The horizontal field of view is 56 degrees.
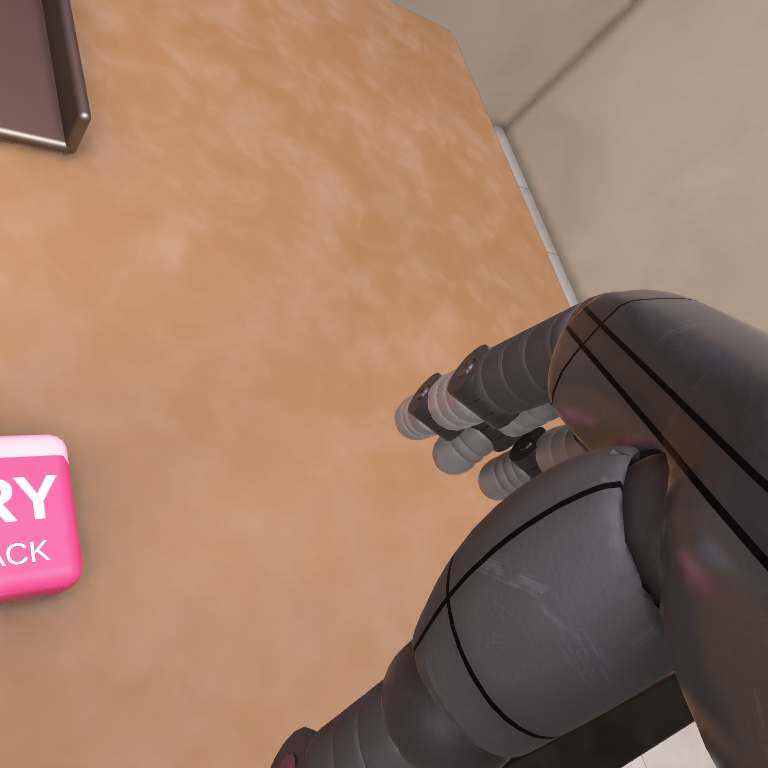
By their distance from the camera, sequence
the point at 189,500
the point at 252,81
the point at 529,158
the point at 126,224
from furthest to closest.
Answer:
the point at 529,158 > the point at 252,81 > the point at 126,224 > the point at 189,500

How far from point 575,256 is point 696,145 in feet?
1.737

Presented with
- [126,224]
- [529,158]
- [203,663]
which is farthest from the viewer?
[529,158]

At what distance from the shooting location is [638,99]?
2415 millimetres

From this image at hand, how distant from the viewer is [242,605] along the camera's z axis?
0.365m

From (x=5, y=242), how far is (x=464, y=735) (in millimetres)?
375

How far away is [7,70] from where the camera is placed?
0.416 meters

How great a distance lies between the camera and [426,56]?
77.6 centimetres

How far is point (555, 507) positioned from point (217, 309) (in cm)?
38.9

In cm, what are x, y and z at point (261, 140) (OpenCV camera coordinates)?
(-9.3, -18.4, 54.1)

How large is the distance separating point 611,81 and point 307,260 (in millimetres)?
2359

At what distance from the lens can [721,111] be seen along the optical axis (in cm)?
220.6

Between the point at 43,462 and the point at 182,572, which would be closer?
the point at 43,462

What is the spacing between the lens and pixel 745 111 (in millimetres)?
2152

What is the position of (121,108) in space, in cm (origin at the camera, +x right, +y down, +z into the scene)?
(-17.2, -18.0, 46.9)

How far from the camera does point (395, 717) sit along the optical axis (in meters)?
0.090

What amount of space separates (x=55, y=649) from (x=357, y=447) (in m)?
0.211

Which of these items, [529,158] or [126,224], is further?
[529,158]

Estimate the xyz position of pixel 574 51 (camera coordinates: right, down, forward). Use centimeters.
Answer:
(68.2, -119.1, 256.6)

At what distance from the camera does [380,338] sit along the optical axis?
523 millimetres

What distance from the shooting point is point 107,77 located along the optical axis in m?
0.473

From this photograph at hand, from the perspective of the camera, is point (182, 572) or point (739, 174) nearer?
point (182, 572)
